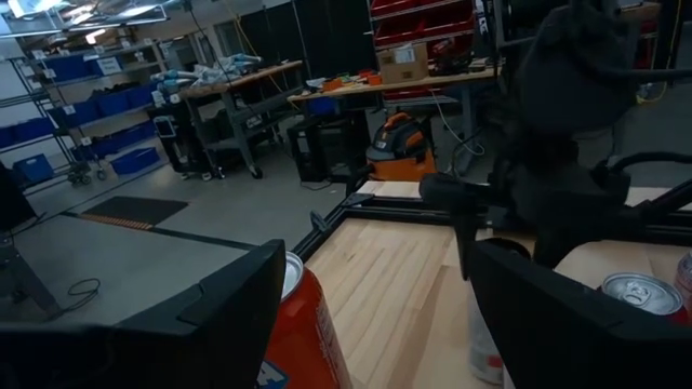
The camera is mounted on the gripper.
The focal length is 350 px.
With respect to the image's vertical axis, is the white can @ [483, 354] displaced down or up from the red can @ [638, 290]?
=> down
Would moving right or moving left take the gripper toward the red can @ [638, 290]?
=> right
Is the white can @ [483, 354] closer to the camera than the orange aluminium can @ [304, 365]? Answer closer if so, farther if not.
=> farther
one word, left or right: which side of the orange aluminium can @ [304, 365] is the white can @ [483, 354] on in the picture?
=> right
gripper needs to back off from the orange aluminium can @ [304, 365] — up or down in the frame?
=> up
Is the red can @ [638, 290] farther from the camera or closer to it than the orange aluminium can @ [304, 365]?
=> farther
